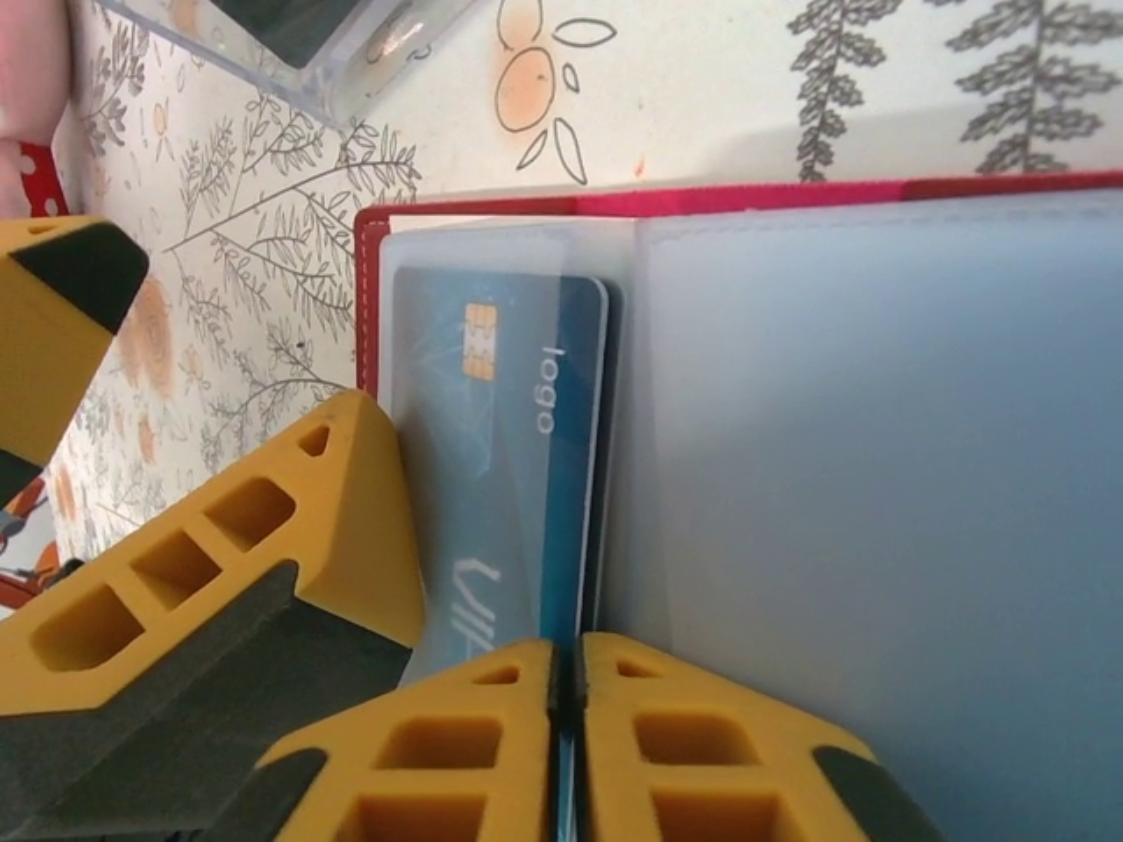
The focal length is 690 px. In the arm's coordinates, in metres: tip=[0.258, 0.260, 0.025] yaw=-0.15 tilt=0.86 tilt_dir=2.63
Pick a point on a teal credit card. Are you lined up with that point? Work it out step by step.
Teal credit card: pixel (497, 355)
Going straight down, the gripper lands at: (586, 662)
Error right in the picture ≈ -0.013 m
Error up in the picture ≈ 0.041 m
Picture right, in the arm's axes = (cos(yaw), sin(yaw)) = (cos(-0.15), sin(-0.15)) = (0.989, -0.149)
Picture up, in the arm's axes = (-sin(yaw), cos(yaw)) = (0.149, 0.989)
Move = error right × picture right + error up × picture up = -0.013 × (0.989, -0.149) + 0.041 × (0.149, 0.989) = (-0.007, 0.042) m
Target = tip + move = (0.258, 0.260) + (-0.007, 0.042) = (0.251, 0.302) m
Length of the move = √((-0.007)² + 0.042²) = 0.043 m
Lined up (within 0.02 m)? 0.043 ≥ 0.02, so no
